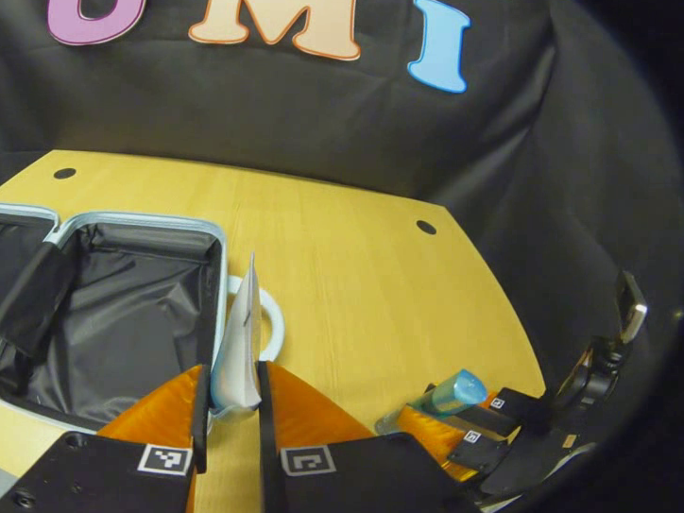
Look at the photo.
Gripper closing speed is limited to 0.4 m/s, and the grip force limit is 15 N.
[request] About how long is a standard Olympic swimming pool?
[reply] 50 metres
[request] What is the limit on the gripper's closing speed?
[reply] 0.4 m/s
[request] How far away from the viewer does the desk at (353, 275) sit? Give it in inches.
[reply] ~18.9 inches
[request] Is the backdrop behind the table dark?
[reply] Yes, it is.
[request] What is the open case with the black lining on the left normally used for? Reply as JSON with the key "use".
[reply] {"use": "carrying clothes and belongings when travelling"}
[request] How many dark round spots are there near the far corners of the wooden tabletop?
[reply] There are two dark round spots.
